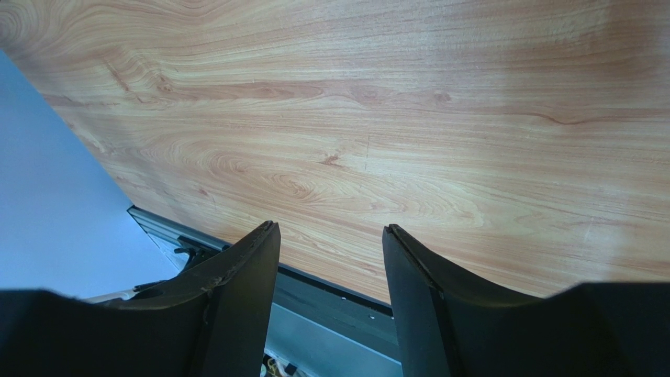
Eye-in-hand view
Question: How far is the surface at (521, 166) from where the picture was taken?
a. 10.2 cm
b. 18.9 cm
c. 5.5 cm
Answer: b.

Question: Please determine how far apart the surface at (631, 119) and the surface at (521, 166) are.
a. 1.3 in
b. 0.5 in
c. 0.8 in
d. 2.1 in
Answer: d.

